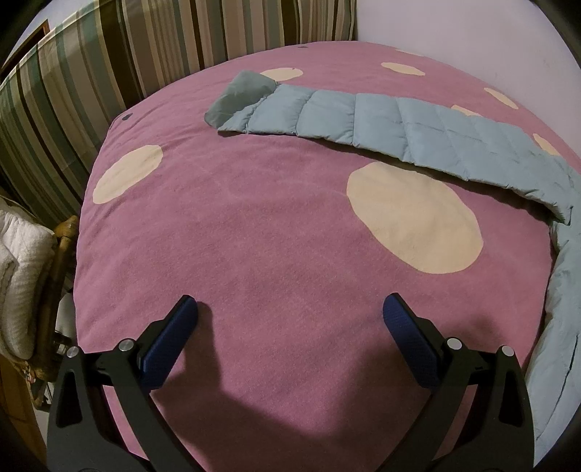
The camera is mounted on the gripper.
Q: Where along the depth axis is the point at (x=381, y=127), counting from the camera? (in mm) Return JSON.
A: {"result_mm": 183}
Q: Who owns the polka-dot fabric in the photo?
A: The photo does not show this.
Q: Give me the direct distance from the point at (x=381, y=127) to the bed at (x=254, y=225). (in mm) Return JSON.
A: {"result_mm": 150}
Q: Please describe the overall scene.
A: A pink fabric surface with large cream dots fills most of the view, and a grey-blue quilted item lies across its far part and right side. Striped curtains hang at the upper left, and a pale wall is visible at the upper right. Two dark gripper fingers with rounded blue-grey pads extend into the view from the bottom.
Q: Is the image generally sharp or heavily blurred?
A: It is generally sharp.
